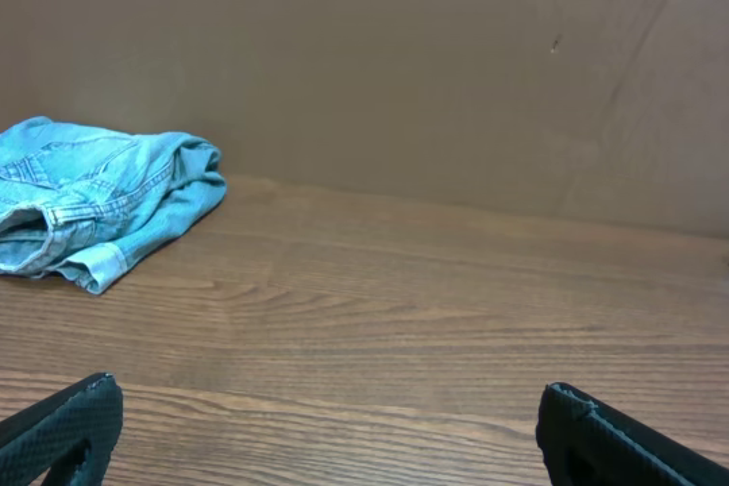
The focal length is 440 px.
For the next grasp on the sky-blue garment located at (x=66, y=196), shift left or shift right?
A: right
B: left
B
How far past the fingertips, in the pointing direction, is the sky-blue garment located at (x=66, y=196)?
A: 525 mm
B: 262 mm
B
